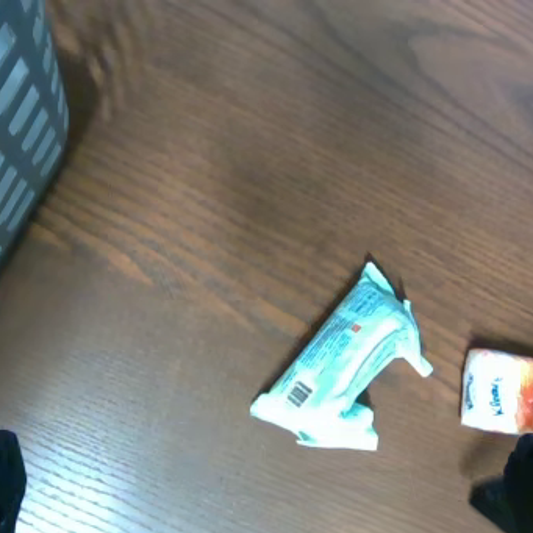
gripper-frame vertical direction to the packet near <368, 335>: Down.
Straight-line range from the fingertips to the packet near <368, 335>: 22.9 cm.
